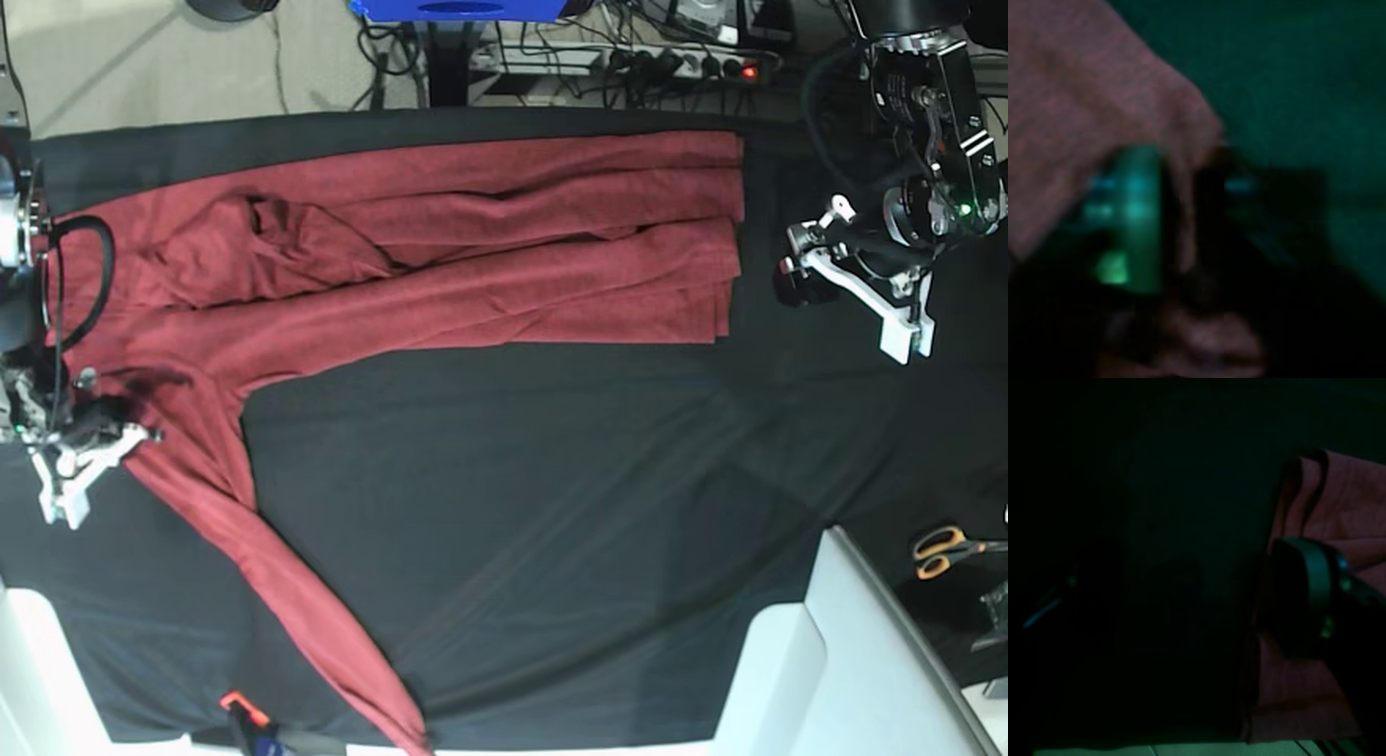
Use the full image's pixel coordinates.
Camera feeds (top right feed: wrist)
What's the depth of the point at (x=1339, y=98) in this frame (mm)? Roughly is fine. Digits only.
111
Estimate the distance that separates the point at (x=1070, y=23) and the point at (x=1290, y=19). (in mm) Roughly is fine. Digits only.
60
How far from the camera would you say the point at (x=1290, y=19) is (mm)? Roughly is fine. Digits only.
109
Need depth of the point at (x=1070, y=23) from the camera. (in mm) Roughly is fine. Digits only.
104
Is the gap between the camera and the point at (x=1088, y=162) smaller than 50 millimeters? (Y/N)
N
